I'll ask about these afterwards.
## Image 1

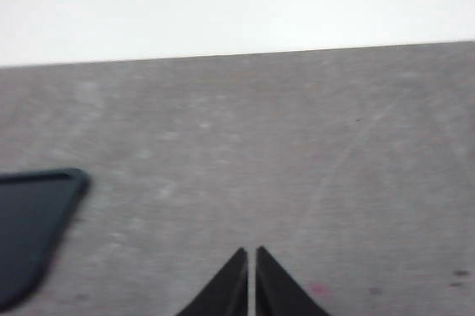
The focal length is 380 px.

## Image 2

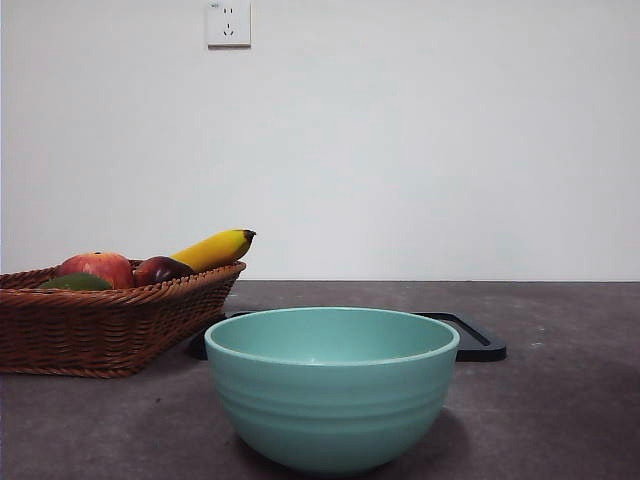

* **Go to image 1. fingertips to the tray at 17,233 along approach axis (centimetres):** 16.2
